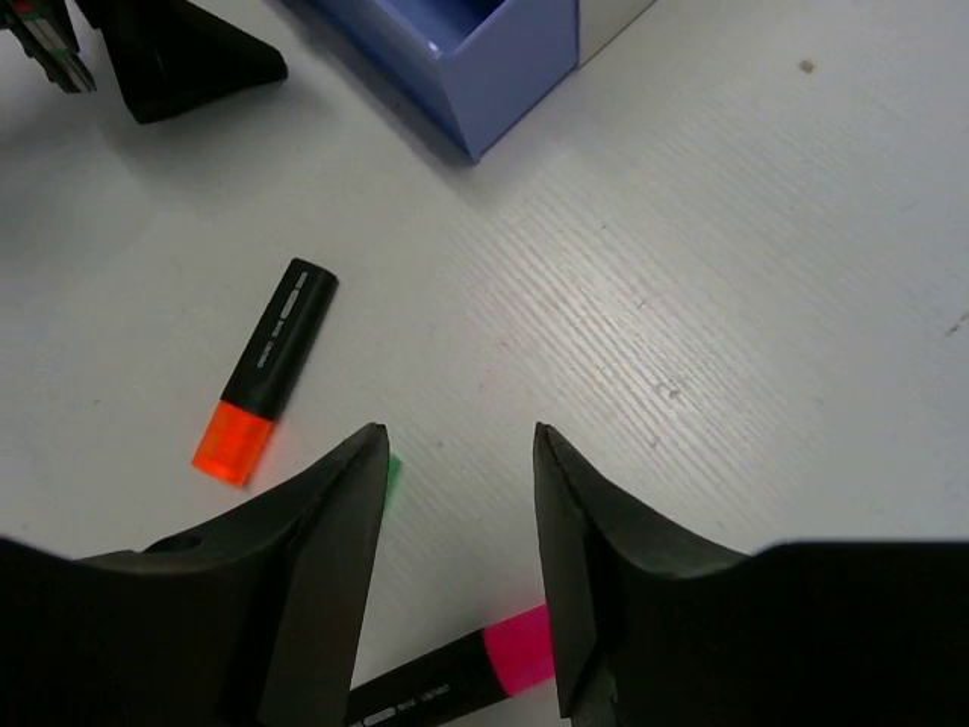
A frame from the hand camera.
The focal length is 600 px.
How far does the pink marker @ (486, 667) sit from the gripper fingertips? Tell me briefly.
Distance from the fingertips to the pink marker @ (486, 667): 0.13 metres.
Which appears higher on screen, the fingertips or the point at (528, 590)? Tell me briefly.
In the picture, the fingertips appear higher than the point at (528, 590).
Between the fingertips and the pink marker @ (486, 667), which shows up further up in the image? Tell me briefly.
In the image, the fingertips appear further up.
